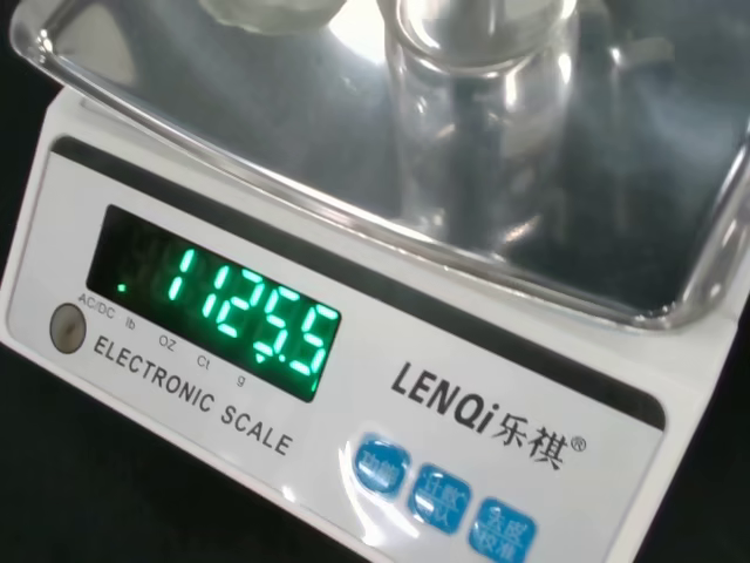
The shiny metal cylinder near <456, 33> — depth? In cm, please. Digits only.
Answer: 17.5
